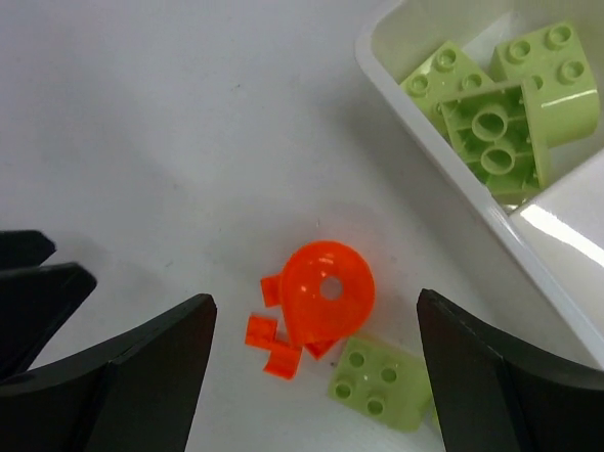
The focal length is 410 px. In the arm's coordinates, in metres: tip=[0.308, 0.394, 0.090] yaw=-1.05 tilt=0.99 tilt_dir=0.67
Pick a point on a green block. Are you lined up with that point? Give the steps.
Green block: pixel (547, 56)
Where the gripper would land if lowered straight down: (343, 297)
Gap right in the image ≈ 0.093 m
Gap up in the image ≈ 0.100 m
Image right, in the arm's axes = (cos(yaw), sin(yaw)) = (cos(-1.05), sin(-1.05)) = (0.498, -0.867)
Image up, in the arm's axes = (-sin(yaw), cos(yaw)) = (0.867, 0.498)
Move = gap right · image right + gap up · image up = 0.093 · (0.498, -0.867) + 0.100 · (0.867, 0.498) = (0.133, -0.031) m
Goal = tip + move = (0.308, 0.394) + (0.133, -0.031) = (0.441, 0.363) m
Distance to move = √(0.133² + (-0.031)²) = 0.137 m
Lined up (within 0.02 m)? 0.137 ≥ 0.02, so no
